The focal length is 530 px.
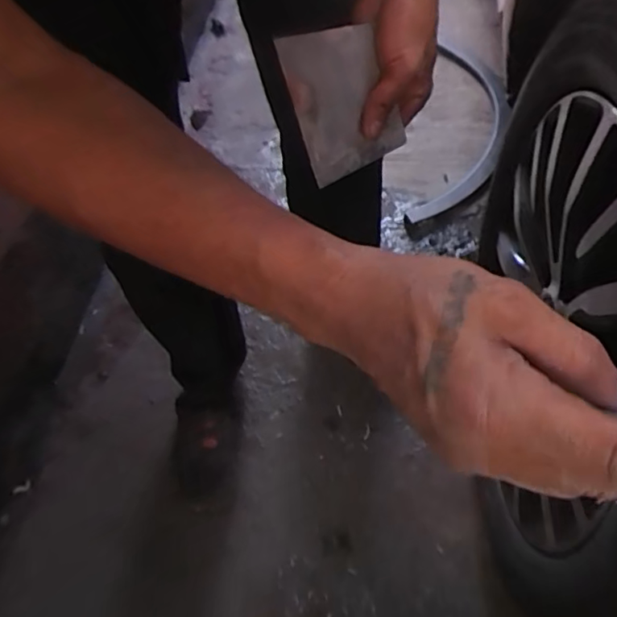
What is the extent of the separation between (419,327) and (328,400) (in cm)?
72.9

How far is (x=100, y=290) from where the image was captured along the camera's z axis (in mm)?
1394

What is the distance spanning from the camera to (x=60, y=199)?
27.1 centimetres

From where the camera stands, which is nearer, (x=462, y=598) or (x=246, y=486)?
(x=462, y=598)

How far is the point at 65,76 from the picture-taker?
0.279m

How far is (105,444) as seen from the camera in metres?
0.850

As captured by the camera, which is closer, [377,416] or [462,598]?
[462,598]

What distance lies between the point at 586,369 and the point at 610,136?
0.340 meters

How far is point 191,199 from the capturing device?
0.256 metres

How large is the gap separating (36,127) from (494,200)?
26.12 inches

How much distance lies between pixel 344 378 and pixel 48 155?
2.370 ft

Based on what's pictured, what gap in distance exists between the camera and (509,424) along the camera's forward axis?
17.7cm

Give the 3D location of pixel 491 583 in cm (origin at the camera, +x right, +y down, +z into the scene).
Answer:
(25.4, 38.1, 73.4)

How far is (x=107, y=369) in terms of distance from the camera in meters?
0.959

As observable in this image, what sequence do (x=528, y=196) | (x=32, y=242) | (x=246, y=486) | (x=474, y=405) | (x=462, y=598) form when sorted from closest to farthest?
(x=474, y=405) < (x=528, y=196) < (x=462, y=598) < (x=246, y=486) < (x=32, y=242)

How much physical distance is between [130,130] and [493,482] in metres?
0.658

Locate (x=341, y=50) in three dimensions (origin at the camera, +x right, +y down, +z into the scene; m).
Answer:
(0.027, -0.212, 0.436)

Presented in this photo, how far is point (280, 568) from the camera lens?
77.3 cm

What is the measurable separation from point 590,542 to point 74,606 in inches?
27.98

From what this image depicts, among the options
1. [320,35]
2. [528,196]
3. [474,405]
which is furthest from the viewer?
[528,196]

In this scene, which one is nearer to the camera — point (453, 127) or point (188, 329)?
point (188, 329)

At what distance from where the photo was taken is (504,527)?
0.657m

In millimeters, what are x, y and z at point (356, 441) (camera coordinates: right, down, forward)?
(79, 219, 872)
